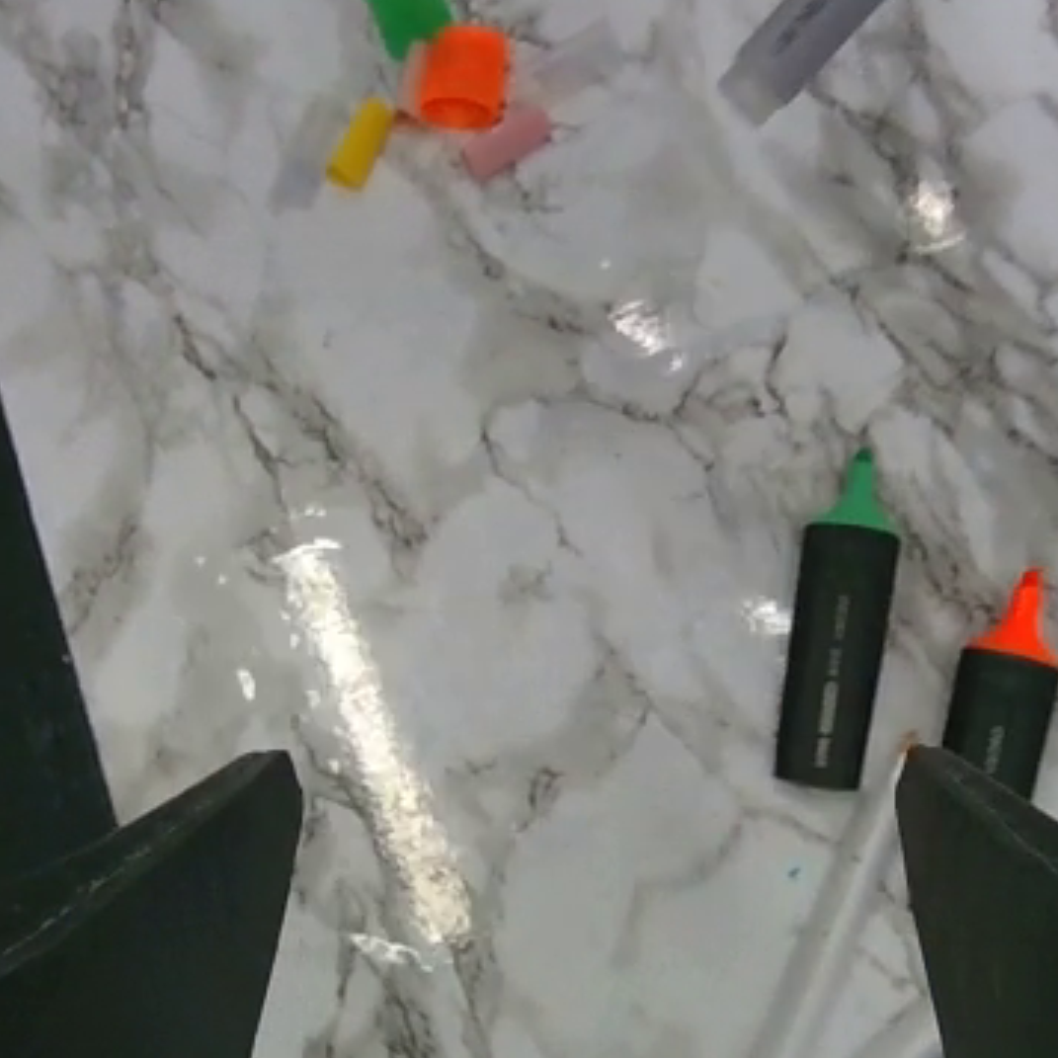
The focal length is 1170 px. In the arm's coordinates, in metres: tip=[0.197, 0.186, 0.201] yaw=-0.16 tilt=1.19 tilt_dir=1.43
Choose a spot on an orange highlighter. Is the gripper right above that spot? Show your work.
Orange highlighter: at (1006, 686)
Spot straight below the gripper: (661, 905)
Offset right in the picture ~ 0.094 m
Offset up in the picture ~ 0.054 m
Picture right, in the arm's axes = (cos(yaw), sin(yaw)) = (cos(-0.16), sin(-0.16)) = (0.987, -0.159)
Picture up, in the arm's axes = (-sin(yaw), cos(yaw)) = (0.159, 0.987)
Move = offset right * picture right + offset up * picture up = 0.094 * (0.987, -0.159) + 0.054 * (0.159, 0.987) = (0.101, 0.038) m
Target = tip + move = (0.197, 0.186) + (0.101, 0.038) = (0.298, 0.224) m
Distance to move = sqrt(0.101**2 + 0.038**2) = 0.108 m
Lined up (within 0.02 m)? 0.108 >= 0.02, so no
